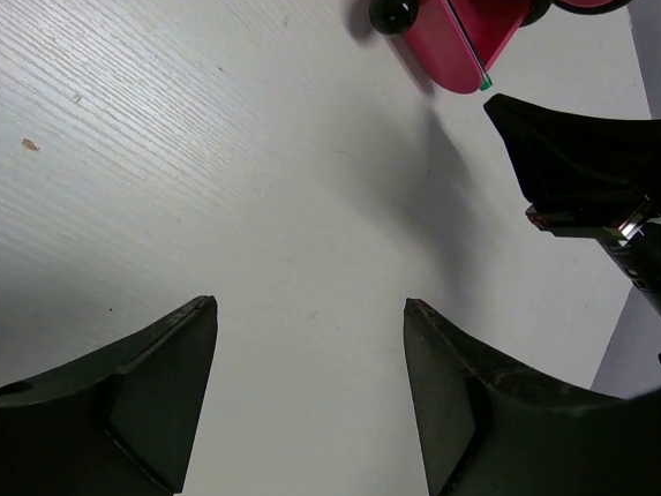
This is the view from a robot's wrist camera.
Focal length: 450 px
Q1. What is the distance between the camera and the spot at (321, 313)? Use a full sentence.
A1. The spot at (321, 313) sits 33.0cm from the camera.

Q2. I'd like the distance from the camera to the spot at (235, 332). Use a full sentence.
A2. The depth of the spot at (235, 332) is 28.6cm.

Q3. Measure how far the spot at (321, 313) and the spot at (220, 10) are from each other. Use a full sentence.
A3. The real-world distance between the spot at (321, 313) and the spot at (220, 10) is approximately 20.2cm.

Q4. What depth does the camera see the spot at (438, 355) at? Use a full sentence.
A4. Looking through the camera, the spot at (438, 355) is about 10.2cm away.

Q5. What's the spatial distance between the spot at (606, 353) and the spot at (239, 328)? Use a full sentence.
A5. The straight-line distance between the spot at (606, 353) and the spot at (239, 328) is 75.0cm.

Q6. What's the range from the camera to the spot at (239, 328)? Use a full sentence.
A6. In camera coordinates, the spot at (239, 328) has a depth of 28.8cm.

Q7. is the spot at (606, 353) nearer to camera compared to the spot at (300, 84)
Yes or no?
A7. no

